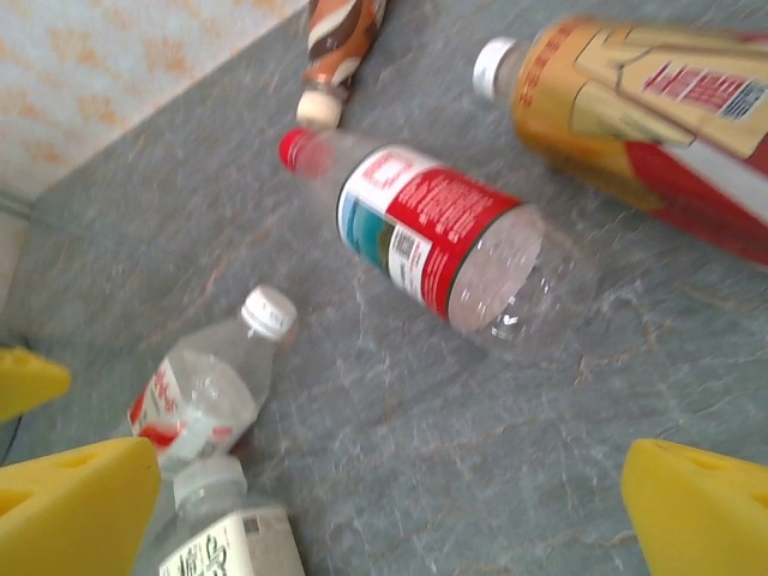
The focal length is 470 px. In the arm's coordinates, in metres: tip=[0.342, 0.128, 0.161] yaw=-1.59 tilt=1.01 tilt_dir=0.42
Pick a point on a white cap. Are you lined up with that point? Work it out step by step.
White cap: pixel (268, 311)
Where the gripper would land if lowered vertically: (574, 477)
Gap right in the image: about -0.151 m
Gap up in the image: about 0.093 m
Image right, in the arm's axes = (cos(yaw), sin(yaw)) = (cos(-1.59), sin(-1.59)) = (-0.019, -1.000)
Image up, in the arm's axes = (-sin(yaw), cos(yaw)) = (1.000, -0.019)
Move = gap right * image right + gap up * image up = -0.151 * (-0.019, -1.000) + 0.093 * (1.000, -0.019) = (0.096, 0.149) m
Goal = tip + move = (0.342, 0.128) + (0.096, 0.149) = (0.438, 0.277) m
Distance to move = sqrt(0.096^2 + 0.149^2) = 0.177 m
Lined up (within 0.02 m)? 0.177 >= 0.02, so no
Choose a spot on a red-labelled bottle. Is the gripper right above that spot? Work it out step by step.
Red-labelled bottle: pixel (473, 252)
Where the gripper would land if lowered vertically: (574, 477)
Gap right in the image: about -0.014 m
Gap up in the image: about 0.087 m
Image right, in the arm's axes = (cos(yaw), sin(yaw)) = (cos(-1.59), sin(-1.59)) = (-0.019, -1.000)
Image up, in the arm's axes = (-sin(yaw), cos(yaw)) = (1.000, -0.019)
Move = gap right * image right + gap up * image up = -0.014 * (-0.019, -1.000) + 0.087 * (1.000, -0.019) = (0.087, 0.012) m
Goal = tip + move = (0.342, 0.128) + (0.087, 0.012) = (0.429, 0.140) m
Distance to move = sqrt(0.087^2 + 0.012^2) = 0.088 m
Lined up (within 0.02 m)? 0.088 >= 0.02, so no
